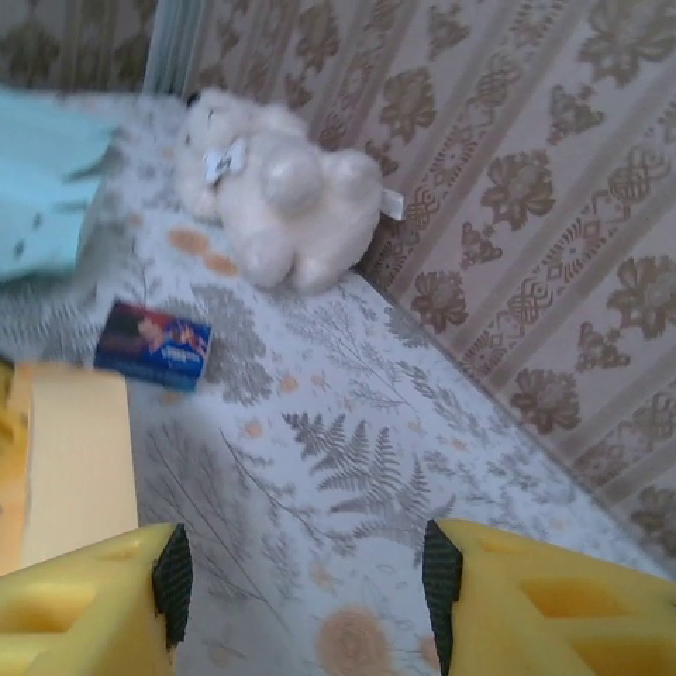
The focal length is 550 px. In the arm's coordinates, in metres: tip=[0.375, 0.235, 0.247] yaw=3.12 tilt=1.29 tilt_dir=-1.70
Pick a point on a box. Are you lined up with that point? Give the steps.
Box: pixel (75, 451)
Spot straight below the gripper: below the image
Error right in the image ≈ -0.054 m
Error up in the image ≈ 0.079 m
Image right, in the arm's axes = (cos(yaw), sin(yaw)) = (cos(3.12), sin(3.12)) = (-1.000, 0.022)
Image up, in the arm's axes = (-sin(yaw), cos(yaw)) = (-0.022, -1.000)
Move = error right × image right + error up × image up = -0.054 × (-1.000, 0.022) + 0.079 × (-0.022, -1.000) = (0.052, -0.080) m
Target = tip + move = (0.375, 0.235) + (0.052, -0.080) = (0.427, 0.155) m
Length of the move = √(0.052² + (-0.080)²) = 0.095 m
Lined up (within 0.02 m)? 0.095 ≥ 0.02, so no
